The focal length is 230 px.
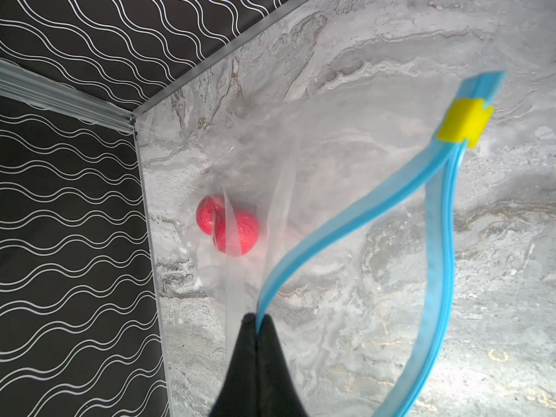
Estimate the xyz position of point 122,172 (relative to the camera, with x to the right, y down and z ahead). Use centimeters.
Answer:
(-35.2, -7.7, 49.6)

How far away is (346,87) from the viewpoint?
12.22 inches

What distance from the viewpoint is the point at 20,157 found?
0.341 meters

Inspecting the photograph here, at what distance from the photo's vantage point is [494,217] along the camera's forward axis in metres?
0.256

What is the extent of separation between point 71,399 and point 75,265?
0.183m

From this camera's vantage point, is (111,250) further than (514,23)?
Yes

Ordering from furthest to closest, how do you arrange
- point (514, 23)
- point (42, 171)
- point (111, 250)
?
point (111, 250), point (42, 171), point (514, 23)

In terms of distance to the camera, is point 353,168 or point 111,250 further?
point 111,250

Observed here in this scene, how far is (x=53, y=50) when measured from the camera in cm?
33.3

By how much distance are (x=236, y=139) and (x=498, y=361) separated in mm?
395

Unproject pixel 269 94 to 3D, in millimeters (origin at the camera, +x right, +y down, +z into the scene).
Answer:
(-14, -165, 353)

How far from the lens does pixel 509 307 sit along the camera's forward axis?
0.827 ft

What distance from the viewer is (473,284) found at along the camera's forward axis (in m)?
0.262

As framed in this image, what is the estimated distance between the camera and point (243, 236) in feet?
1.114

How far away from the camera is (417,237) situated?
0.920 feet

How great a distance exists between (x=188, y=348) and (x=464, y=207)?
17.51 inches

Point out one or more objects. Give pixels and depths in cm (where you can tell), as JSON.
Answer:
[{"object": "yellow slider", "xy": [463, 122]}, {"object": "blue zipper", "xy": [347, 213]}, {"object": "zip-top bag", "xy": [347, 162], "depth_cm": 31.0}]

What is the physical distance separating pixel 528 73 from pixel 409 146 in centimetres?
11.7
